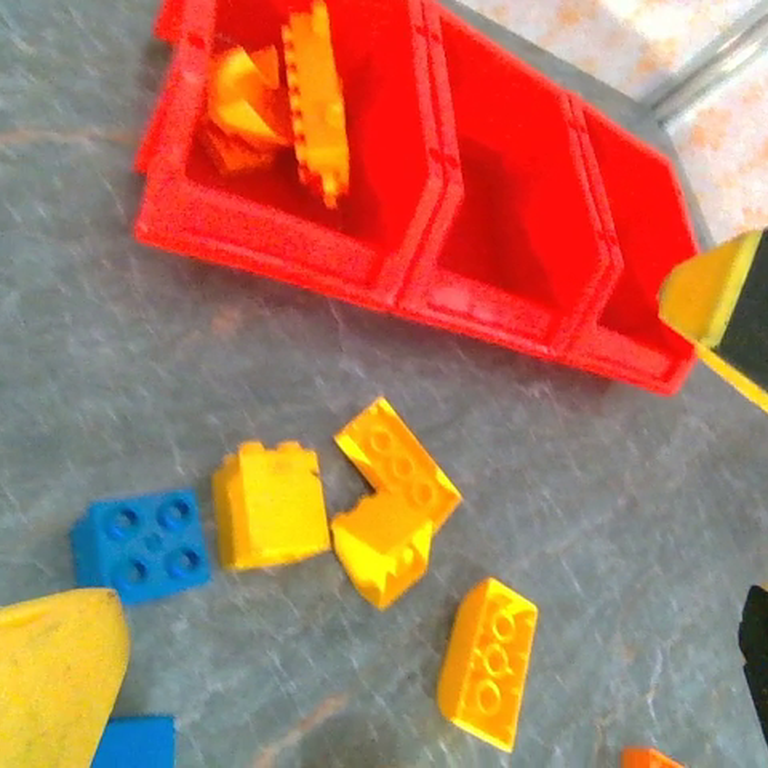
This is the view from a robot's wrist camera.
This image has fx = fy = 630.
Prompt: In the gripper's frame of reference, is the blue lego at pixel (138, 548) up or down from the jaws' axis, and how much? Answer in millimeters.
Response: Down by 56 millimeters

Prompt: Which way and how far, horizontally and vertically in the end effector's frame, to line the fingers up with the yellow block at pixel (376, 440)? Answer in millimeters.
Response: Left by 25 millimeters and down by 81 millimeters

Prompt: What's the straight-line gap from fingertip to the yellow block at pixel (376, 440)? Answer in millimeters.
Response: ~205 millimeters

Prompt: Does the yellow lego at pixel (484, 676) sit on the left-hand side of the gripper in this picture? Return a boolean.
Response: False

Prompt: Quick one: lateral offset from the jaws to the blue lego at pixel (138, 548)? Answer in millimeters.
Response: Left by 89 millimeters

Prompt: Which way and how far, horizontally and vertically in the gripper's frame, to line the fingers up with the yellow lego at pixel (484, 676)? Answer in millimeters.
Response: Right by 24 millimeters and down by 161 millimeters

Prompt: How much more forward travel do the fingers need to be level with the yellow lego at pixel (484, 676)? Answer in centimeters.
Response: ~12.2 centimeters

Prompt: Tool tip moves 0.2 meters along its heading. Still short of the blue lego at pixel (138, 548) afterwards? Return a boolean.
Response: False

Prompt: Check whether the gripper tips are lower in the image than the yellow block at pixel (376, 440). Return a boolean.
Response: True

